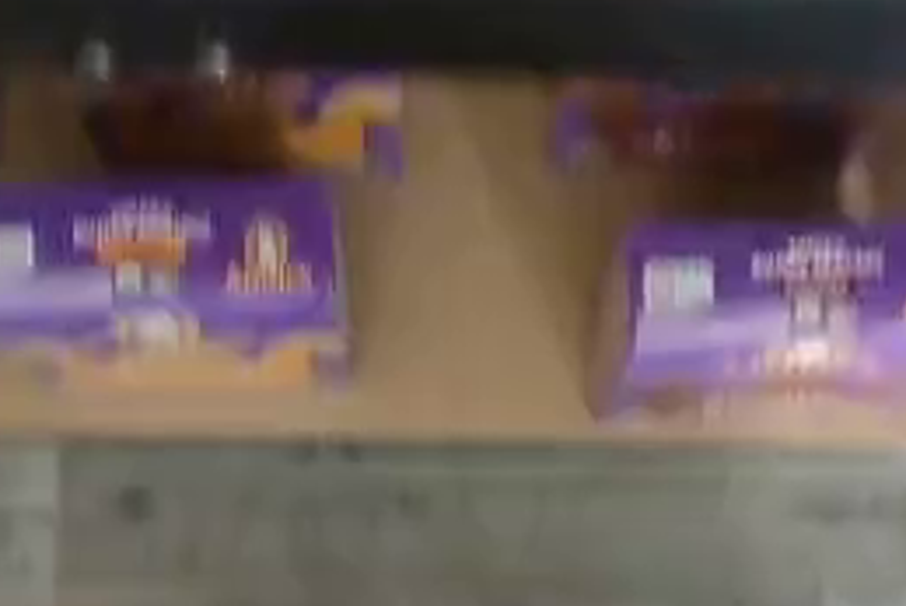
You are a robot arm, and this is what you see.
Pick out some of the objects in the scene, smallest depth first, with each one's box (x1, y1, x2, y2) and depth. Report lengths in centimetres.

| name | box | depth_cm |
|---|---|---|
| purple box | [84, 74, 406, 175] | 89.5 |
| purple box | [549, 81, 857, 172] | 91.3 |

